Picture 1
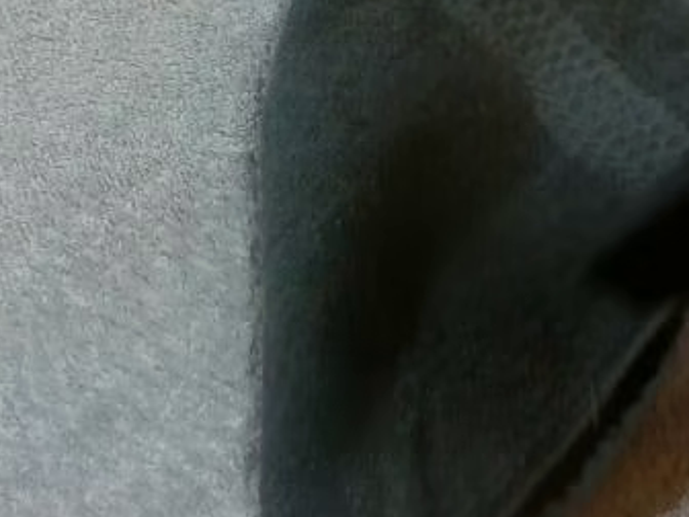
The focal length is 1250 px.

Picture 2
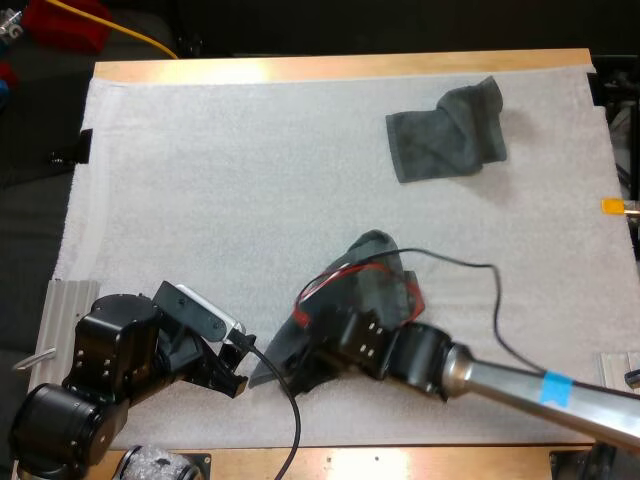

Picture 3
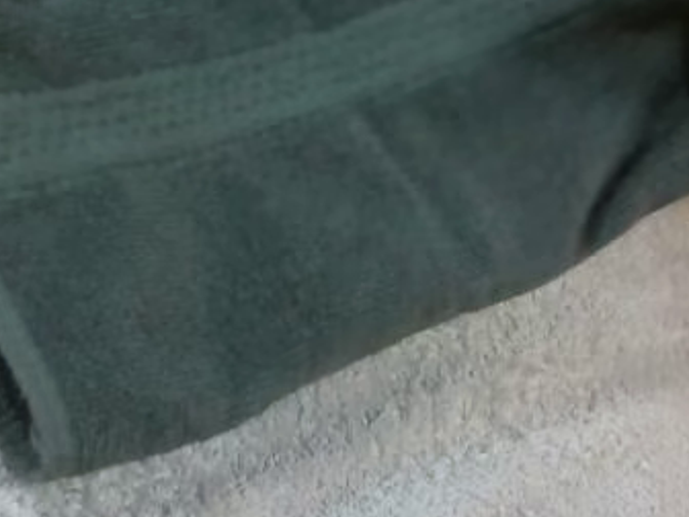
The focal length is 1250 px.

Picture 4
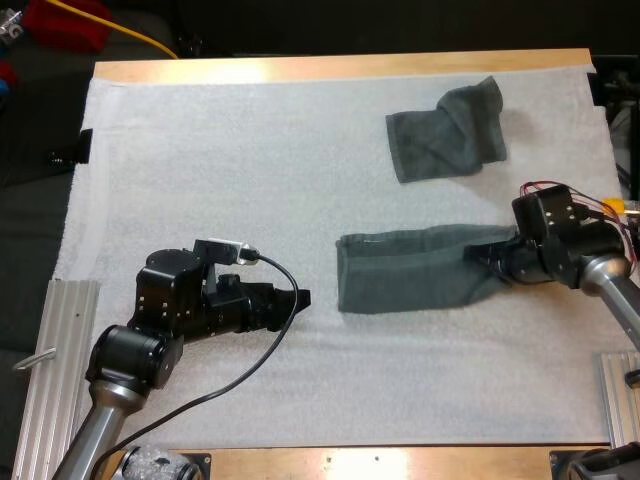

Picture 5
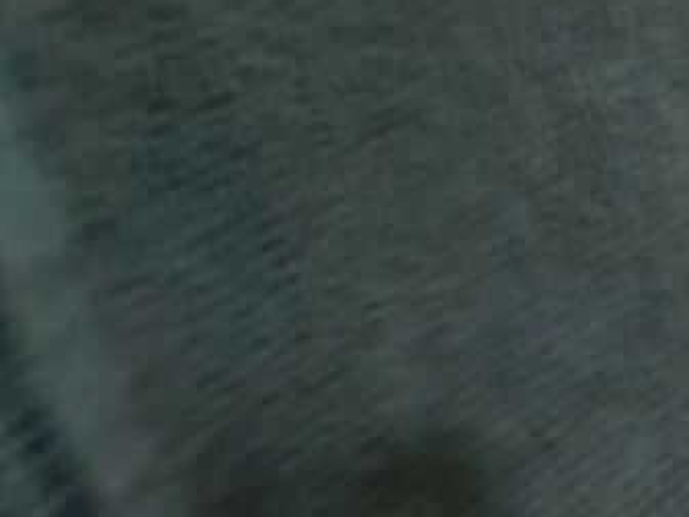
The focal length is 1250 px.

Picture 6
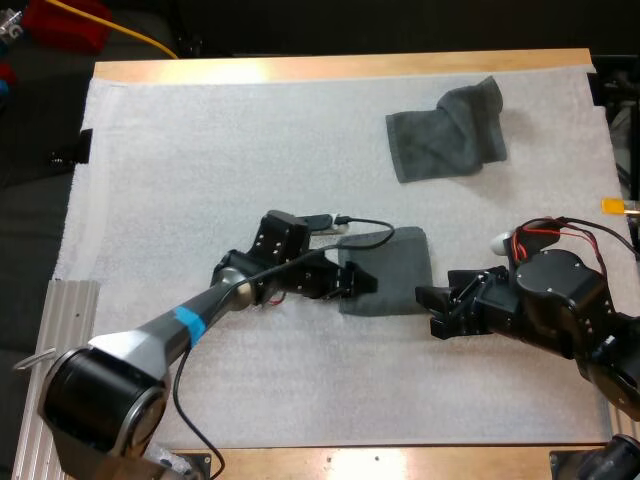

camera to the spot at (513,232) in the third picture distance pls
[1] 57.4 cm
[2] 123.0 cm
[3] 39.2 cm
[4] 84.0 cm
[3]

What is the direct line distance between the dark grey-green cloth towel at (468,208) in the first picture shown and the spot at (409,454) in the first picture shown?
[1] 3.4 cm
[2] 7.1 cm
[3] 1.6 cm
[2]

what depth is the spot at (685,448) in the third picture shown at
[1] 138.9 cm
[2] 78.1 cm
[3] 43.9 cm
[3]

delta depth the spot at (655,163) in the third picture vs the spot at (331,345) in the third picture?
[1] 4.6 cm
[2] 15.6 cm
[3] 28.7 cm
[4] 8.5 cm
[4]

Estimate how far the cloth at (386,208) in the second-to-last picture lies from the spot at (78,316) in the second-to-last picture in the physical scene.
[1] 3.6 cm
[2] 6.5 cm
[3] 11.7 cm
[1]

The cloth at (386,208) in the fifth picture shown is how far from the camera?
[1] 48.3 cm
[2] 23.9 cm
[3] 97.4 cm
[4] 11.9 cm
[4]

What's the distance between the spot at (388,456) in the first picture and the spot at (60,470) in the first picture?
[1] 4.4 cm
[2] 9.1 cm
[2]

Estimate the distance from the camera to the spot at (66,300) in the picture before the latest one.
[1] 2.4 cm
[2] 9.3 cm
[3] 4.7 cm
[2]

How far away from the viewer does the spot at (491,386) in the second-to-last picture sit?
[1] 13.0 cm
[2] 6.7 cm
[1]

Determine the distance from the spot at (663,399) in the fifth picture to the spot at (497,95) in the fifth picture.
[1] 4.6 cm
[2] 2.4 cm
[1]

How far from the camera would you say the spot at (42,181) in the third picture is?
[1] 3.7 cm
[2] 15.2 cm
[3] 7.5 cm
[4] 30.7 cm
[4]

